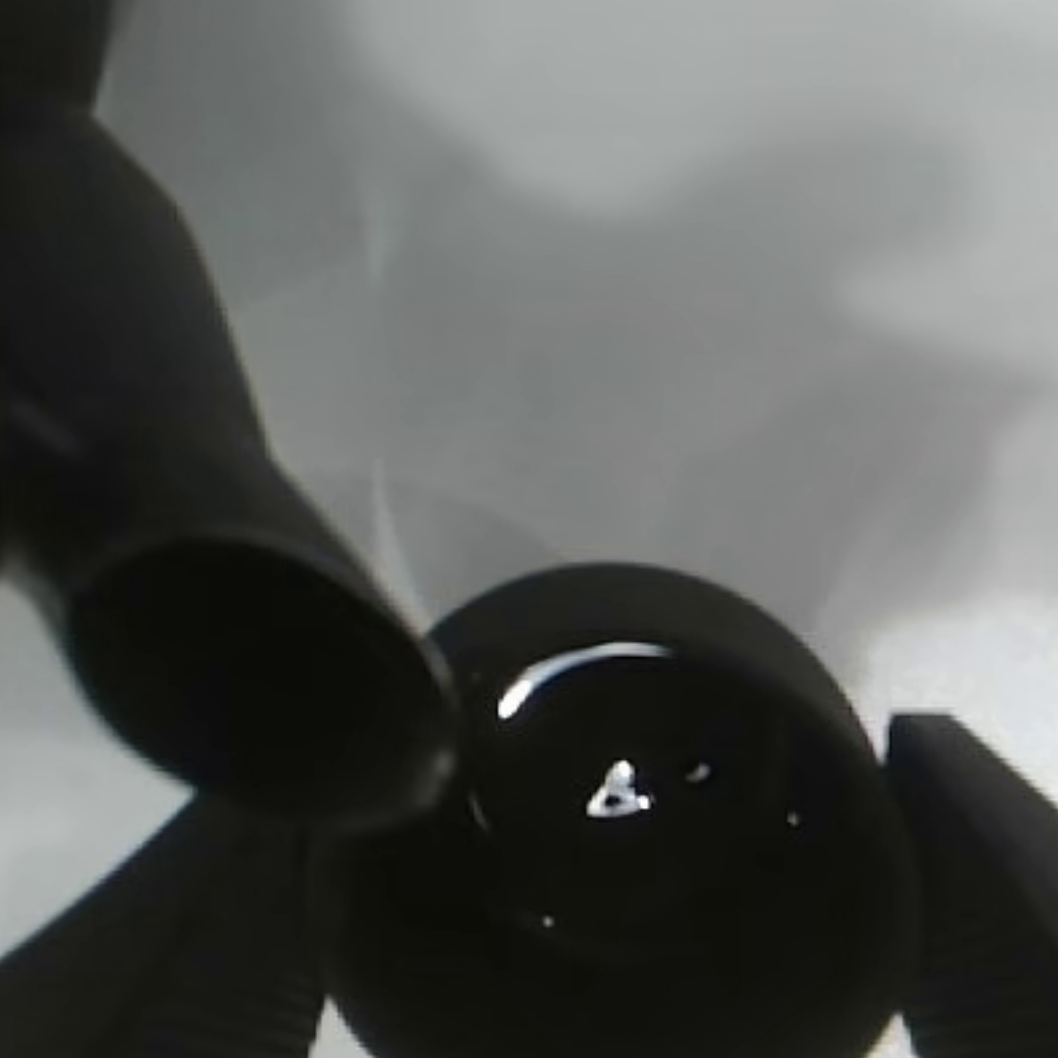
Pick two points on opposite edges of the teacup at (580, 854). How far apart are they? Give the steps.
True span ~ 3.9 cm
Edges: (330, 854), (906, 854)
Span in pixels = 906 - 330 = 576 px
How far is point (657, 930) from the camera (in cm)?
13.2
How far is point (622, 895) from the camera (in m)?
0.134
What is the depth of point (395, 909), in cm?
11.0
